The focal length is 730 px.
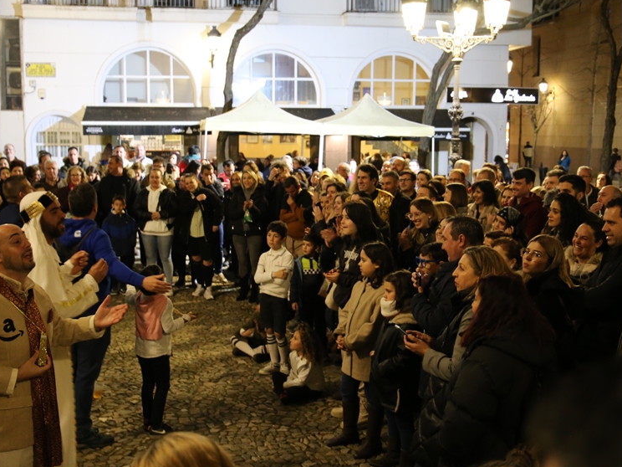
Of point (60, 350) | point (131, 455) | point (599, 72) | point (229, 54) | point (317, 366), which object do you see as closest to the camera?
point (60, 350)

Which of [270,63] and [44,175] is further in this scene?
[270,63]

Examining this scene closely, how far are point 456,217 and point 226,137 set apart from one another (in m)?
17.0

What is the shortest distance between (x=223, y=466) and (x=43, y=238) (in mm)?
3323

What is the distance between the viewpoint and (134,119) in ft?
70.8

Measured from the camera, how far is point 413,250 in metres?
6.83

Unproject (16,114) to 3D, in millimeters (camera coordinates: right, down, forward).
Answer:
(-8809, -3561, 21618)

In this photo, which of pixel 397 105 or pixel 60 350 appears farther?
pixel 397 105

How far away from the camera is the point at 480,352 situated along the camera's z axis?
11.3ft

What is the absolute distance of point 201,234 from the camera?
10431 millimetres

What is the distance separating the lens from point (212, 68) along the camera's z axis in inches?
879

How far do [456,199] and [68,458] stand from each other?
17.2 feet

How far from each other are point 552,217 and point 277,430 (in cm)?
279

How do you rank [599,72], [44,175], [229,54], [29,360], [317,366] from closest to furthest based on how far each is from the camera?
[29,360]
[317,366]
[44,175]
[229,54]
[599,72]

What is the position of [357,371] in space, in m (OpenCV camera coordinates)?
(0.34, 1.00, 5.31)

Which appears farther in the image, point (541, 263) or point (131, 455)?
point (131, 455)

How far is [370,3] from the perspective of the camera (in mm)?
23246

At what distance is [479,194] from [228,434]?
360 cm

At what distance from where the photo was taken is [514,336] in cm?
344

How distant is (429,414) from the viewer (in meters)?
3.82

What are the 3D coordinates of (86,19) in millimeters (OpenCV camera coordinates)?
(-6696, -6371, 21627)

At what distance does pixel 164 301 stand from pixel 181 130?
1673 centimetres

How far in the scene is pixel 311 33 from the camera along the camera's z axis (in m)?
22.8
